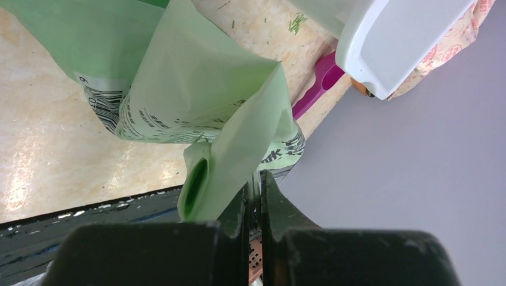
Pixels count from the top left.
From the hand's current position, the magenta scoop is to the right.
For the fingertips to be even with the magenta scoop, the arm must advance 13.3 in.
